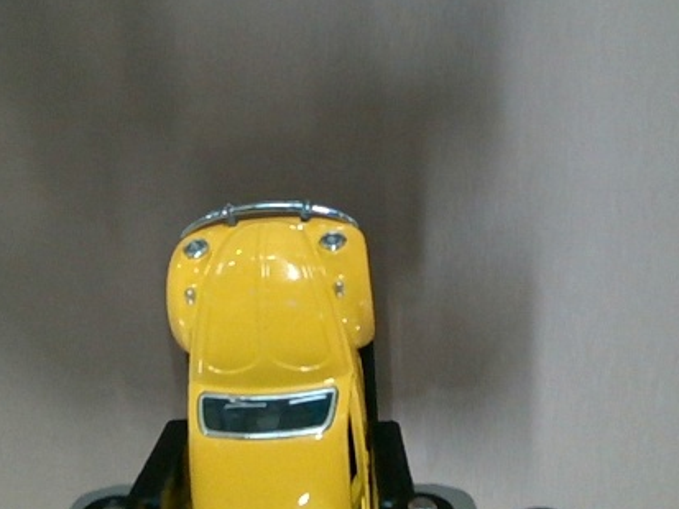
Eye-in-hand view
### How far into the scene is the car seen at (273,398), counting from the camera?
Looks like 127 mm.

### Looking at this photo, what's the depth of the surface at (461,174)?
Its depth is about 152 mm.

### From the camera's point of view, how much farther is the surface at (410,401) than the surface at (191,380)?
Approximately 36 mm.

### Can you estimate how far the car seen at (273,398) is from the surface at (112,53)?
It comes to 89 mm.

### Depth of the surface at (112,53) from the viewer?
Roughly 148 mm.

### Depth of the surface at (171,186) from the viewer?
Maybe 154 mm.

